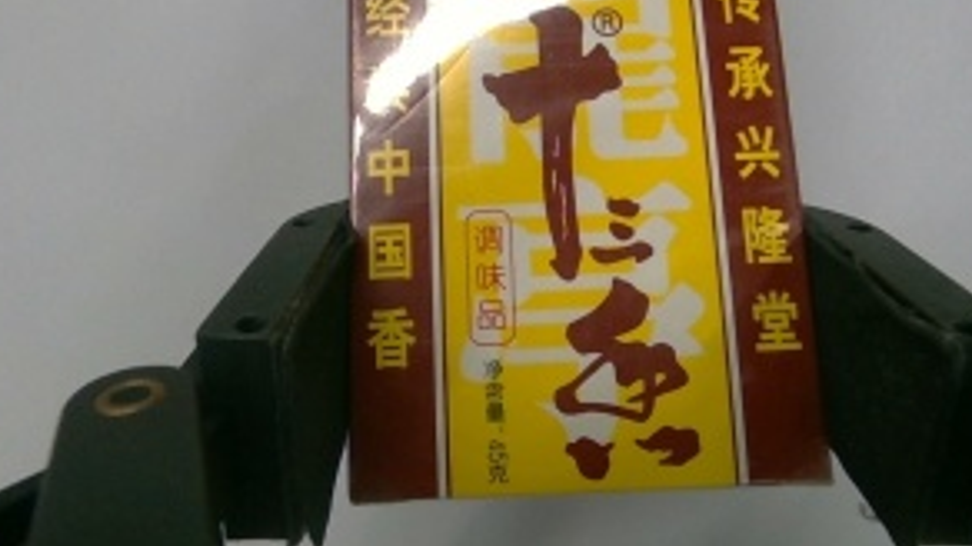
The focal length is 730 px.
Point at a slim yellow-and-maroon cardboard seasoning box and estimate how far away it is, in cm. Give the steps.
Position in the image: (587, 337)
Edge pixels: (354, 158), (793, 158)
Size in the image = 793 - 354 = 439 px
Physical size ≈ 5.1 cm
Depth = focal length · physical size / size in the image = 730 · 5.1 / 439 = 8.5 cm
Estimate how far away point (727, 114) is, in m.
0.085
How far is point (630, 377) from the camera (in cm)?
7.9
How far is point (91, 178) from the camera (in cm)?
17.9
